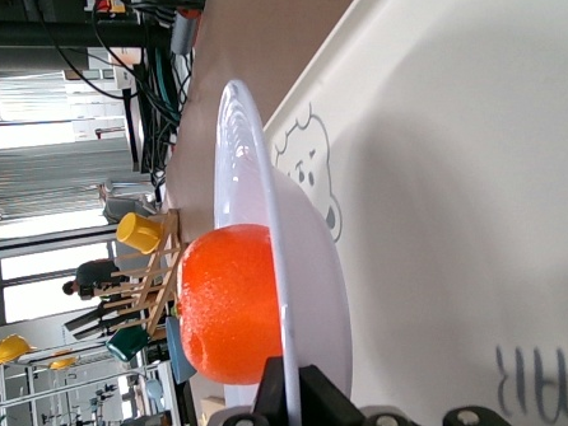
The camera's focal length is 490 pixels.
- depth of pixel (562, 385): 17 cm
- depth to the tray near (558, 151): 16 cm
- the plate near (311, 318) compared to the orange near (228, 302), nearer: the plate
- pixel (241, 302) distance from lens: 20 cm
